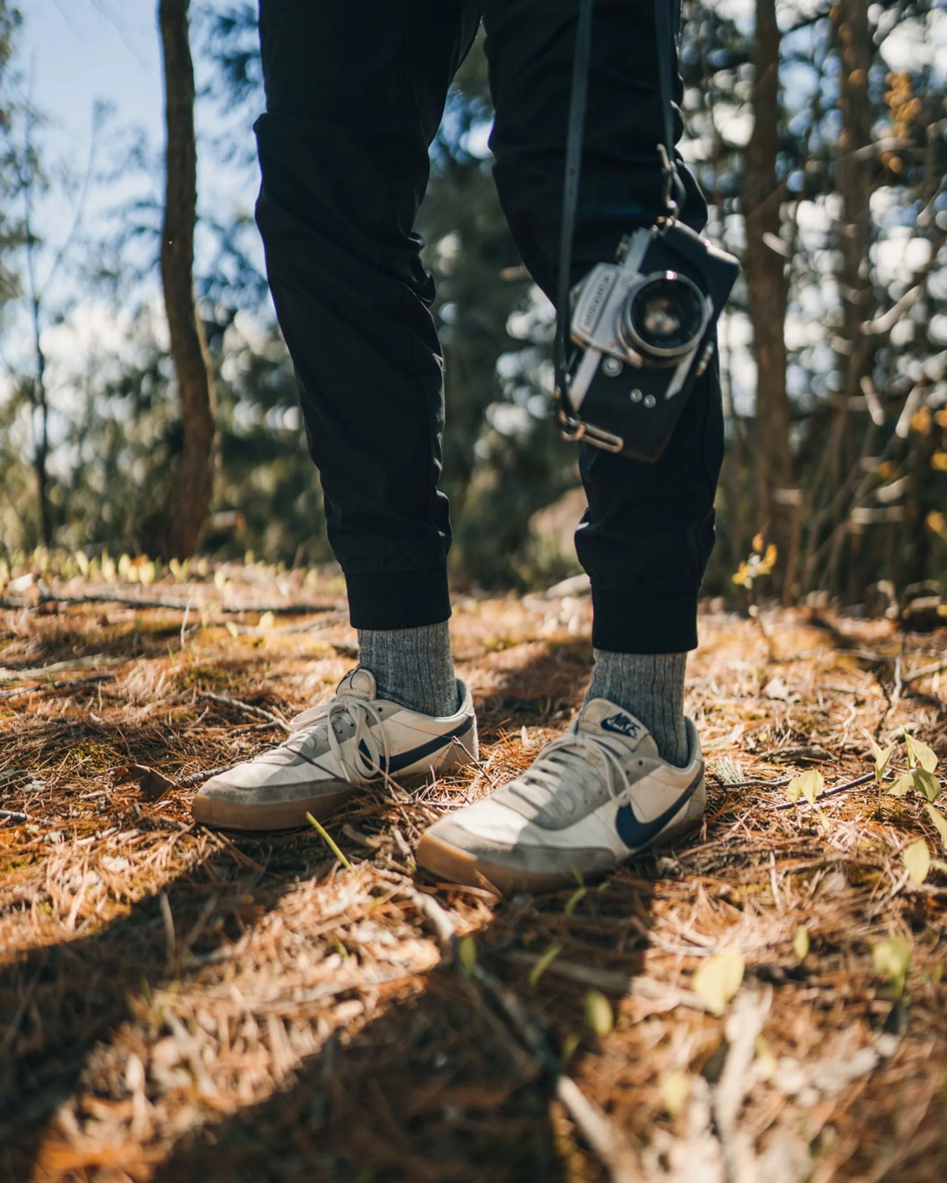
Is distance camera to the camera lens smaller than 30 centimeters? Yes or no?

No

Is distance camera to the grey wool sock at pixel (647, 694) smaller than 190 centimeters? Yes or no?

Yes

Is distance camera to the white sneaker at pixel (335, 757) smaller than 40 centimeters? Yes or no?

No

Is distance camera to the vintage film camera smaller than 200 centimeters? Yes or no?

Yes

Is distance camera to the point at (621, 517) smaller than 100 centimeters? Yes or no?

Yes

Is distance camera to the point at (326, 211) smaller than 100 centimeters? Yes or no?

Yes

